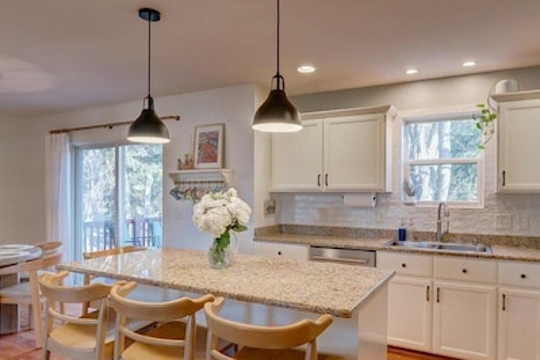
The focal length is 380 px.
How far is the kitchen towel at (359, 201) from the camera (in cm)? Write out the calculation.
Endpoints: (342, 200), (376, 200)
Real span ≈ 33.5 cm
Apparent span = 376 - 342 = 34 px
Distance = focal length * real span / apparent span = 380 * 33.5 / 34 = 374.4 cm
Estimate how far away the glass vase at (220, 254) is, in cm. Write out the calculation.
Endpoints: (220, 237), (220, 268)
Real span ≈ 18.0 cm
Apparent span = 268 - 237 = 31 px
Distance = focal length * real span / apparent span = 380 * 18.0 / 31 = 220.6 cm
